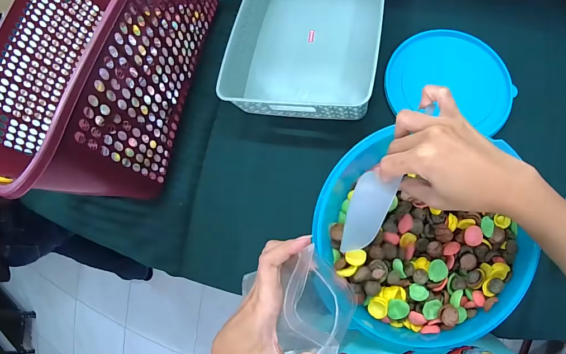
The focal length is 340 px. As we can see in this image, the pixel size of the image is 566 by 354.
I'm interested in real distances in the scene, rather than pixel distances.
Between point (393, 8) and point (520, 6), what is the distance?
0.25 metres

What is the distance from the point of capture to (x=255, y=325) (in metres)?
0.25

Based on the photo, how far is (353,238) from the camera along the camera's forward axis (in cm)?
29.1

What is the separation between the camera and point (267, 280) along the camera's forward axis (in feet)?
0.83

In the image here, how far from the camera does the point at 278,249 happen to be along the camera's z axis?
25.7 cm

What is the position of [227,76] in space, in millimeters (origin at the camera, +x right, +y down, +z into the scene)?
(-88, -153, 510)

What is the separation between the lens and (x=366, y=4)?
0.54m

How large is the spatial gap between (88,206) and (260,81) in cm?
43.8

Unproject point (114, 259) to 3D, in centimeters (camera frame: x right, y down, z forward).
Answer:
(-65.2, 31.0, 117.4)

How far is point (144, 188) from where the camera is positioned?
21.71 inches

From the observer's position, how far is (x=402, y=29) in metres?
0.52

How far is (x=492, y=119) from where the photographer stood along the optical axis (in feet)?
1.42

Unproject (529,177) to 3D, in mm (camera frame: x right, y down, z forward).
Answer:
(173, 1, 197)

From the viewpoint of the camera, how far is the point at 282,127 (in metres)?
0.54
